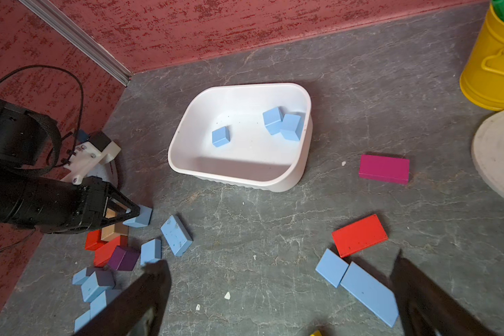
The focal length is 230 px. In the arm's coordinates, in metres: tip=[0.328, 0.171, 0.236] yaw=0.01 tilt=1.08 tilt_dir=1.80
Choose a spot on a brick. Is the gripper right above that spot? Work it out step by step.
Brick: pixel (332, 267)
Spot straight below the gripper: (348, 293)
Offset right in the picture ≈ -0.015 m
Offset up in the picture ≈ 0.025 m
Picture right, in the arm's axes = (cos(yaw), sin(yaw)) = (cos(0.01), sin(0.01)) = (1.000, 0.010)
Picture up, in the arm's axes = (-sin(yaw), cos(yaw)) = (-0.010, 1.000)
Move = offset right × picture right + offset up × picture up = -0.015 × (1.000, 0.010) + 0.025 × (-0.010, 1.000) = (-0.015, 0.025) m
New position = tip + move = (0.328, 0.171) + (-0.015, 0.025) = (0.313, 0.196) m
Length of the move = √((-0.015)² + 0.025²) = 0.029 m
Lined up (within 0.02 m)? 0.029 ≥ 0.02, so no
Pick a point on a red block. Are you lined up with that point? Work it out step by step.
Red block: pixel (364, 233)
Spot straight below the gripper: (348, 293)
Offset right in the picture ≈ 0.029 m
Offset up in the picture ≈ 0.058 m
Picture right, in the arm's axes = (cos(yaw), sin(yaw)) = (cos(0.01), sin(0.01)) = (1.000, 0.010)
Picture up, in the arm's axes = (-sin(yaw), cos(yaw)) = (-0.010, 1.000)
Move = offset right × picture right + offset up × picture up = 0.029 × (1.000, 0.010) + 0.058 × (-0.010, 1.000) = (0.028, 0.058) m
New position = tip + move = (0.328, 0.171) + (0.028, 0.058) = (0.356, 0.229) m
Length of the move = √(0.028² + 0.058²) = 0.064 m
Lined up (within 0.02 m)? 0.064 ≥ 0.02, so no
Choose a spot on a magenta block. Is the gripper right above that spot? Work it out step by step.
Magenta block: pixel (380, 168)
Spot straight below the gripper: (348, 293)
Offset right in the picture ≈ 0.062 m
Offset up in the picture ≈ 0.133 m
Picture right, in the arm's axes = (cos(yaw), sin(yaw)) = (cos(0.01), sin(0.01)) = (1.000, 0.010)
Picture up, in the arm's axes = (-sin(yaw), cos(yaw)) = (-0.010, 1.000)
Move = offset right × picture right + offset up × picture up = 0.062 × (1.000, 0.010) + 0.133 × (-0.010, 1.000) = (0.061, 0.134) m
New position = tip + move = (0.328, 0.171) + (0.061, 0.134) = (0.389, 0.305) m
Length of the move = √(0.061² + 0.134²) = 0.147 m
Lined up (within 0.02 m)? 0.147 ≥ 0.02, so no
